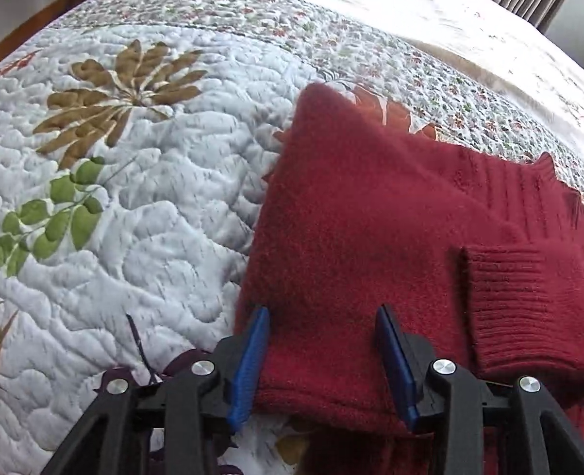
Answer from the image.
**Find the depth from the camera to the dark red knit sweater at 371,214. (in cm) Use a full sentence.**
The dark red knit sweater at 371,214 is at a depth of 13.9 centimeters.

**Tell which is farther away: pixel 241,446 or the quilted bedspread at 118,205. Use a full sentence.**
Comparing how far pixel 241,446 and the quilted bedspread at 118,205 are from the camera, the farther is the quilted bedspread at 118,205.

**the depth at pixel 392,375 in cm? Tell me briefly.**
The depth of pixel 392,375 is 8.7 centimeters.

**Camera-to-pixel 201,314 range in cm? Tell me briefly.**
The distance from the camera to pixel 201,314 is 11.3 centimeters.

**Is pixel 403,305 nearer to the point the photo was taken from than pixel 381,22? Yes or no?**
Yes.

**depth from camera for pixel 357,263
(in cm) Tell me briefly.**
The camera depth at pixel 357,263 is 12.8 centimeters.

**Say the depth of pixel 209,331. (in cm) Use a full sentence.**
The estimated depth of pixel 209,331 from the camera is 11.2 centimeters.

